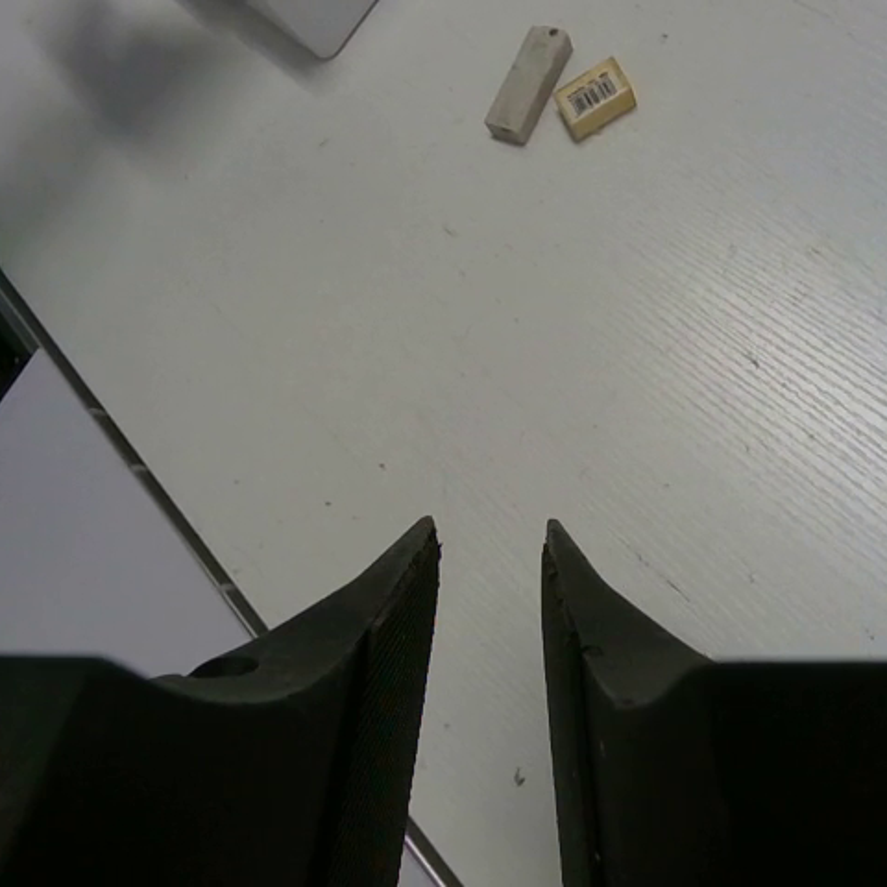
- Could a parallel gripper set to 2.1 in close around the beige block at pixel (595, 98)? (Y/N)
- Y
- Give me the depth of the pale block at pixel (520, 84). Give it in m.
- approximately 0.347 m
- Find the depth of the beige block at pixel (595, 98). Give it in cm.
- approximately 32.9 cm
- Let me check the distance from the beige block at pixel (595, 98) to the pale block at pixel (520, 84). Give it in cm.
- approximately 4.2 cm
